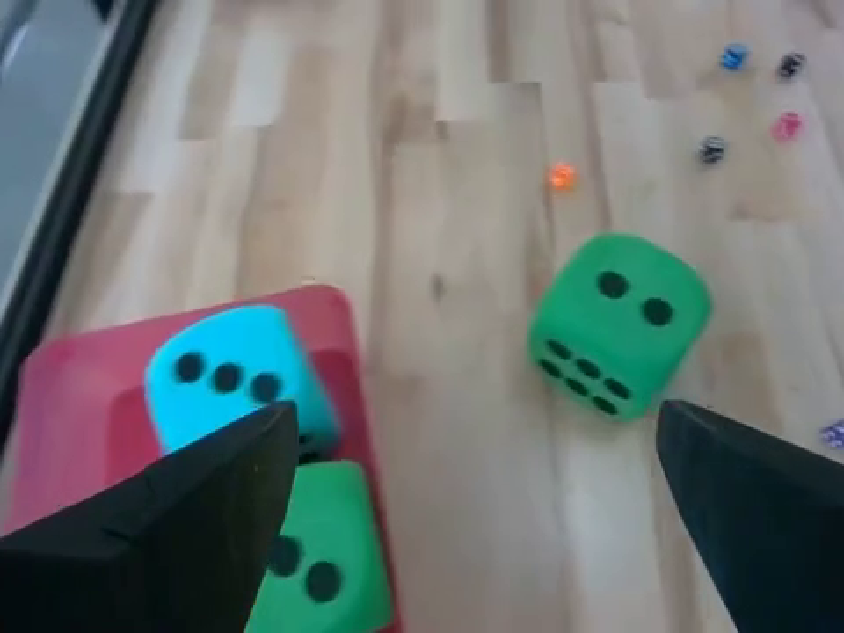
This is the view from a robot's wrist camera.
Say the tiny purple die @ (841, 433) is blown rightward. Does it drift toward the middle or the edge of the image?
the edge

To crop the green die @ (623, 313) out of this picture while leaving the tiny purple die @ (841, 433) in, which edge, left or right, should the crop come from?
left

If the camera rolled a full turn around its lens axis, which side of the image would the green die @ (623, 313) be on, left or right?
right

